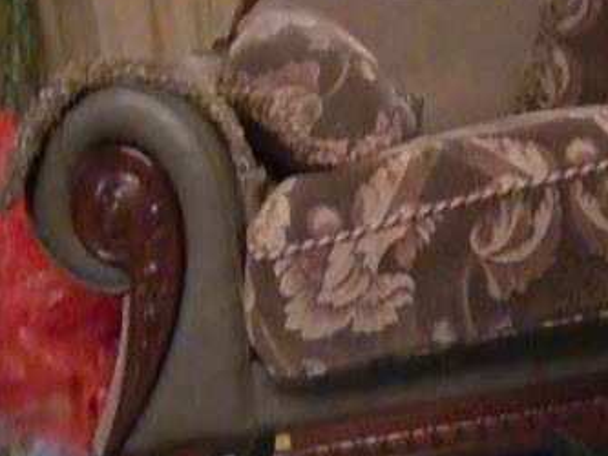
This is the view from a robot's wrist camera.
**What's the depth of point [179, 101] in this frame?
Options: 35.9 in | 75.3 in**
35.9 in

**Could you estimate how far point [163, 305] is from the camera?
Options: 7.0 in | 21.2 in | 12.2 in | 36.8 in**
36.8 in

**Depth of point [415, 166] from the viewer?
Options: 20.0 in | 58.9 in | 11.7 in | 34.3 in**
34.3 in

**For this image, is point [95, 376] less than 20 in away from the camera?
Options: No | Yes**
No

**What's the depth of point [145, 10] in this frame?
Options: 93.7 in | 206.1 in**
93.7 in

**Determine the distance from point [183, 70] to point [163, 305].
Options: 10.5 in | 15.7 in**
10.5 in

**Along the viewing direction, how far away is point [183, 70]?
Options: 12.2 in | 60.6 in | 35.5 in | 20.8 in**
35.5 in

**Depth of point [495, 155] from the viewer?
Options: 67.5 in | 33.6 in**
33.6 in

